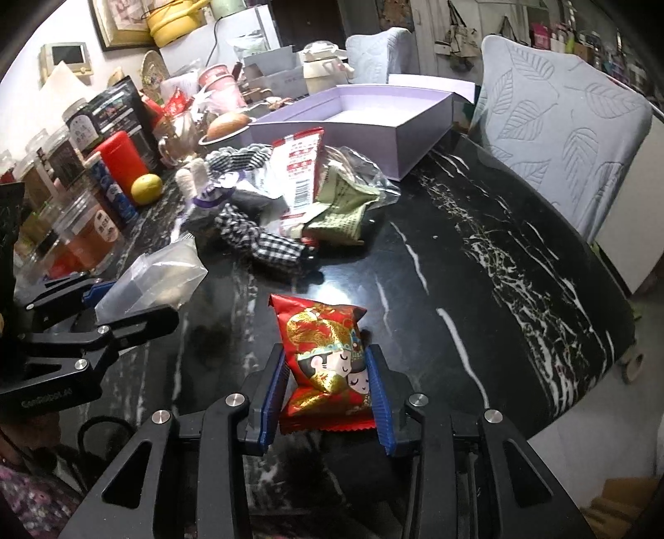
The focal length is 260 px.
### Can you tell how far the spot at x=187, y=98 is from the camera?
47.2 cm.

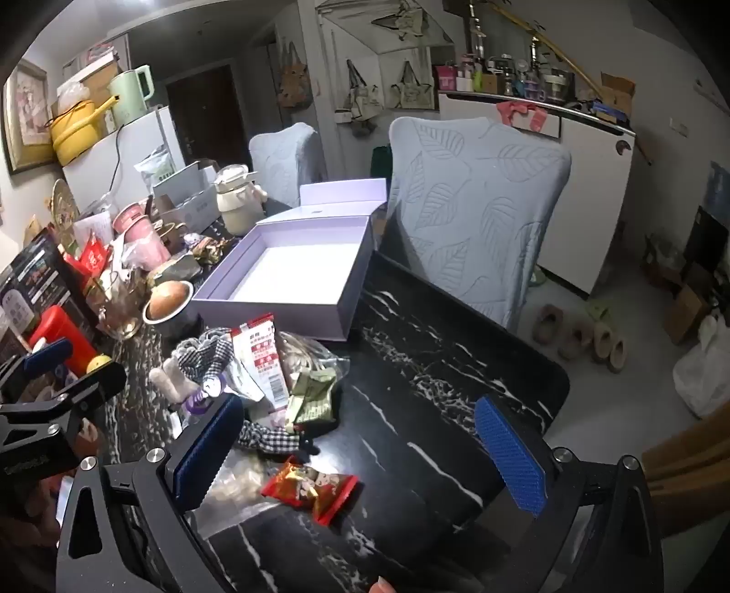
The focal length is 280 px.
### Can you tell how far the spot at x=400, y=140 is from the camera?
59.5 cm.

